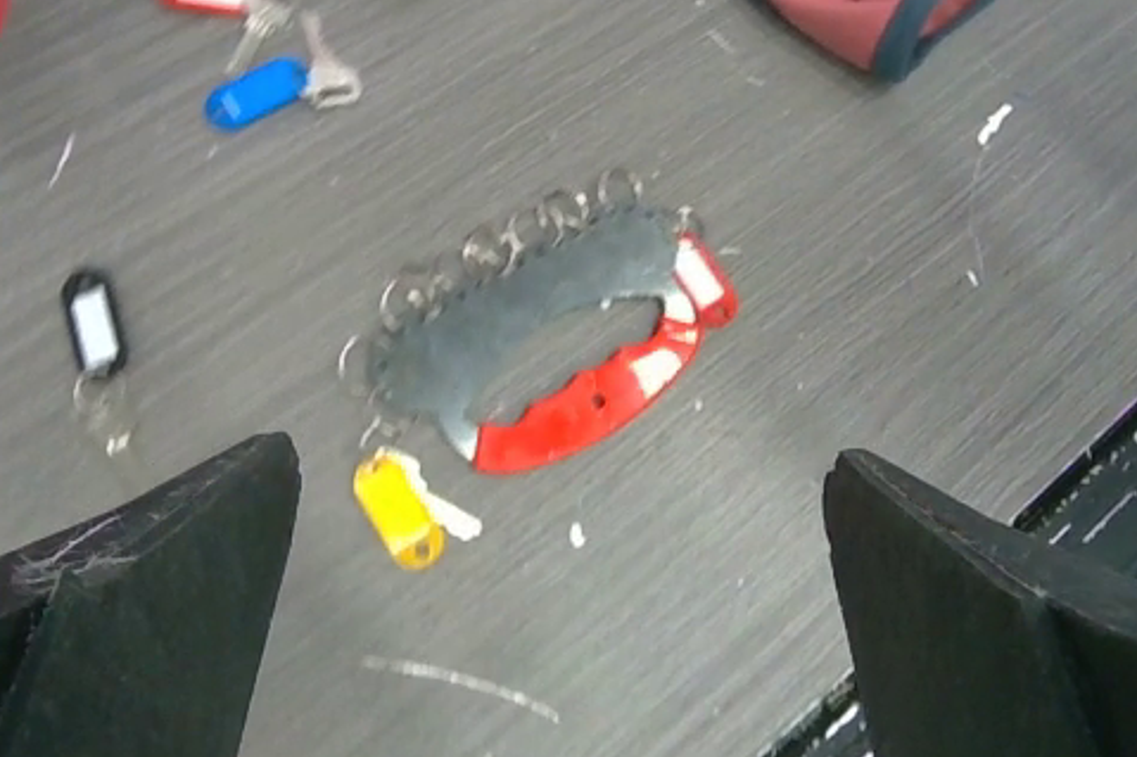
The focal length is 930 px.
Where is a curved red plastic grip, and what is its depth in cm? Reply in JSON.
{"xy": [606, 397], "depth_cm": 40.2}
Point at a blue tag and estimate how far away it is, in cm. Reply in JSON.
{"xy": [278, 79], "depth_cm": 41.5}
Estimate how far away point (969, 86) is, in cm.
48.6
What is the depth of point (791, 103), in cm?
46.4
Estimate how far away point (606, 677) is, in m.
0.371
